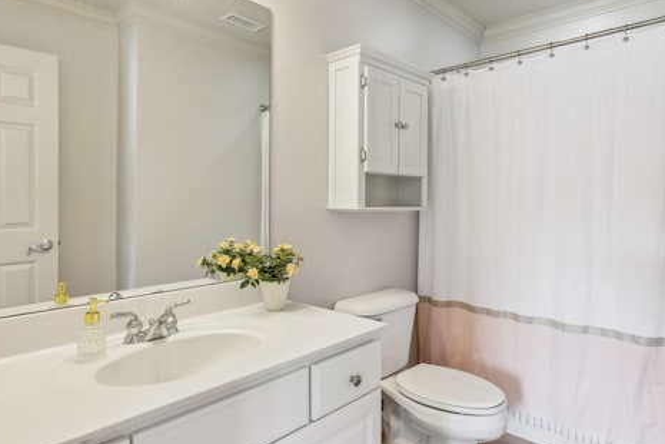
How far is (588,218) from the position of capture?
71.1 inches

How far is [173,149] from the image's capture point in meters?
1.43

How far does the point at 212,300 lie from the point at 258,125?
68 centimetres

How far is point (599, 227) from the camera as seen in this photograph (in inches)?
69.9

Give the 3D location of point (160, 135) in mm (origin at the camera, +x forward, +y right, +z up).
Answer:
(1399, -564, 287)

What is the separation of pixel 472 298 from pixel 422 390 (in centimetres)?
61

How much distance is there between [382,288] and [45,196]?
60.7 inches

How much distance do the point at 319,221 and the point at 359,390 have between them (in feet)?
2.56

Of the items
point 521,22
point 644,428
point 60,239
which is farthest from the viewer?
point 521,22

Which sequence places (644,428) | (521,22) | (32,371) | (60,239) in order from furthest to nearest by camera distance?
(521,22)
(644,428)
(60,239)
(32,371)

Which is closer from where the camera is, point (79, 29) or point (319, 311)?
point (79, 29)

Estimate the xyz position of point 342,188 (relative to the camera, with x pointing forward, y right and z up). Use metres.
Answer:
(1.85, 0.05, 0.15)

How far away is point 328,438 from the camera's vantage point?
1.22 m

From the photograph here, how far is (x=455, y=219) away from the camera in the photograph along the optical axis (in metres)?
2.22

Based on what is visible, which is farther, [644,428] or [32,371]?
[644,428]

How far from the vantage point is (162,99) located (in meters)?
1.40

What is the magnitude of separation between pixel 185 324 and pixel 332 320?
48 cm

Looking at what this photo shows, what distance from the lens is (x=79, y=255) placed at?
1.25 meters

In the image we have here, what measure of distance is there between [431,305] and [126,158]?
1.69 meters

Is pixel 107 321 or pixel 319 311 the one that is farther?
pixel 319 311

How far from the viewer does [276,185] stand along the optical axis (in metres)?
1.70

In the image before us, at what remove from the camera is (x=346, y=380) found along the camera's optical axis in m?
1.26

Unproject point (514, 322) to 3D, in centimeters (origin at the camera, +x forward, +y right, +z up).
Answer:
(203, 89, -49)
